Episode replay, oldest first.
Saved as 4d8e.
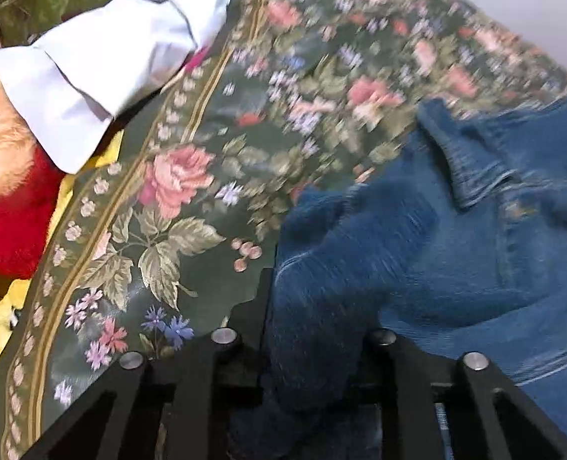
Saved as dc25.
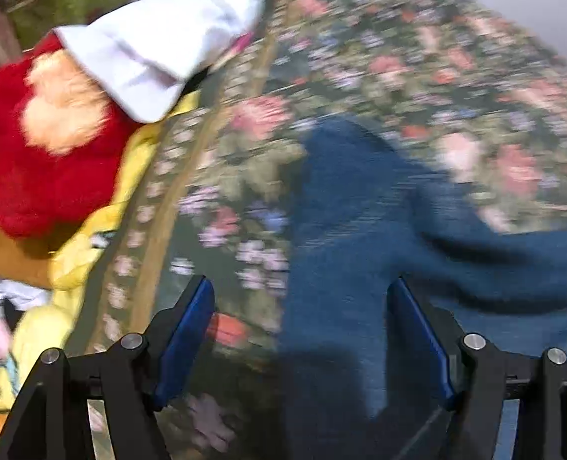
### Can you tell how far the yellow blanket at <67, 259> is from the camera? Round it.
The yellow blanket at <67, 259> sits about 20 cm away.

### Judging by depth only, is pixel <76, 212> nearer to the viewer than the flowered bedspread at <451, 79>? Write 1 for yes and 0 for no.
1

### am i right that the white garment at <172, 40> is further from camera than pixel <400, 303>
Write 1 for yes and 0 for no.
1

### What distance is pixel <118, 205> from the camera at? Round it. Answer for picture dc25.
The camera is 21 cm from pixel <118, 205>.

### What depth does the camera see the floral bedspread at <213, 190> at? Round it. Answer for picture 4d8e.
Estimated at 17 cm.

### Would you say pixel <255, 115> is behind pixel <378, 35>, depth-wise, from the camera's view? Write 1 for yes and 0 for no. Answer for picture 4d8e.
0

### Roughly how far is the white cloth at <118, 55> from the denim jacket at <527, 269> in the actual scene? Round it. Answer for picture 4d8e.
Close to 41 cm.

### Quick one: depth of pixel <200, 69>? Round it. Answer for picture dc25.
Depth: 31 cm.

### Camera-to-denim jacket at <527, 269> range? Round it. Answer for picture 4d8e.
The depth is 16 cm.

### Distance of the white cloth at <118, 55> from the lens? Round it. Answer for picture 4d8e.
The camera is 25 cm from the white cloth at <118, 55>.

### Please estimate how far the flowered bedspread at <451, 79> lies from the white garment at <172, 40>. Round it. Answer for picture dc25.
Close to 36 cm.

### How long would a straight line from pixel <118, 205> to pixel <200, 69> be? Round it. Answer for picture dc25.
Close to 20 cm.

